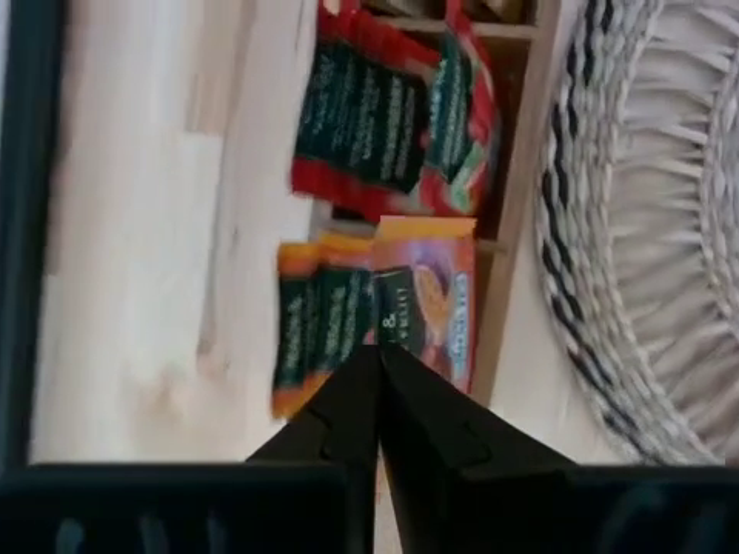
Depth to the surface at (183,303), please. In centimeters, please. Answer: Maybe 25.0 centimeters.
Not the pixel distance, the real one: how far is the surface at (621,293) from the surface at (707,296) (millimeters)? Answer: It's about 34 millimeters.
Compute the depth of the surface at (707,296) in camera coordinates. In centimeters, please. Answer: Close to 21.8 centimeters.
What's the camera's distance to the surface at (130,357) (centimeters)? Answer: The camera is 25.6 centimeters from the surface at (130,357).
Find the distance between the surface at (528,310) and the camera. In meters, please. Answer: I'd estimate 0.230 meters.
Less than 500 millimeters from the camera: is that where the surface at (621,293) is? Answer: yes
